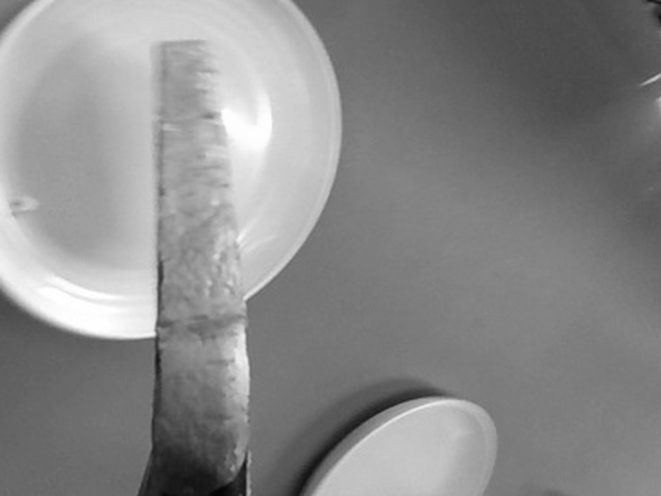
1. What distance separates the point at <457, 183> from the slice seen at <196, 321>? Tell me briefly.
Roughly 16.9 inches.
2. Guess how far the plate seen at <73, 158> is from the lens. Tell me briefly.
About 13.3 inches.
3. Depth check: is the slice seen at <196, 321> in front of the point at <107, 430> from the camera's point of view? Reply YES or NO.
YES.
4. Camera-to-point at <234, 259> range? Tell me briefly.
Maybe 4.7 inches.
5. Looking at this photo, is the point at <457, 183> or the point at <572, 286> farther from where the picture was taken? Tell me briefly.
the point at <572, 286>
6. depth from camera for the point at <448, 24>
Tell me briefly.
Somewhere near 17.9 inches.
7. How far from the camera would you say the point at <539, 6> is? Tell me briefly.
Roughly 19.5 inches.
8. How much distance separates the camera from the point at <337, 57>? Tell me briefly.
Estimated at 16.3 inches.
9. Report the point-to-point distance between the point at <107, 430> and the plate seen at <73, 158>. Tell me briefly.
roughly 7.3 inches
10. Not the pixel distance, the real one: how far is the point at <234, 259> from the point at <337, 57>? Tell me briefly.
12.5 inches
